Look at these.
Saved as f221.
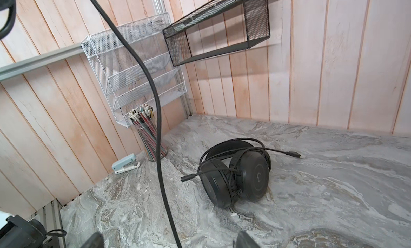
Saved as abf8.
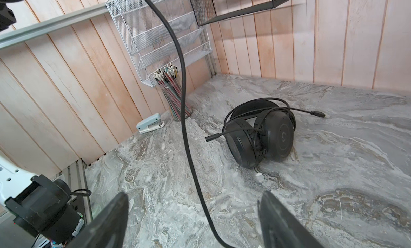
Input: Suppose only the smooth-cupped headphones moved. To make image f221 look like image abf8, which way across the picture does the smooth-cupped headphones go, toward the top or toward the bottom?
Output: toward the top
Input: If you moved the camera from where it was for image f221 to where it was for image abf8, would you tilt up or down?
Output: down
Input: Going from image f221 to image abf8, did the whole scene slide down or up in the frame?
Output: up
